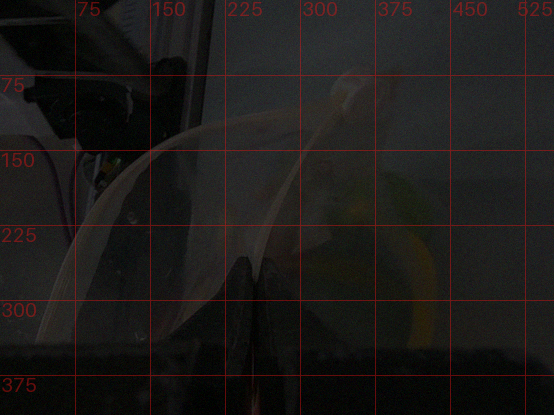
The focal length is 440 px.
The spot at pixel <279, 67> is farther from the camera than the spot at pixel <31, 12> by 0.29 m.
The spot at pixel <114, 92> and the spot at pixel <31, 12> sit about 0.22 m from each other.
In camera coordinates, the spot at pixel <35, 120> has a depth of 0.36 m.
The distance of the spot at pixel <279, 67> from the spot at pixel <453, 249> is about 0.24 m.
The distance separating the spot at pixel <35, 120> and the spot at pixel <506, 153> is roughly 0.38 m.
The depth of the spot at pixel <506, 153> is 0.34 m.
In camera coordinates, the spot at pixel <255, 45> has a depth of 0.47 m.
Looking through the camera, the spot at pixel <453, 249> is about 0.34 m away.
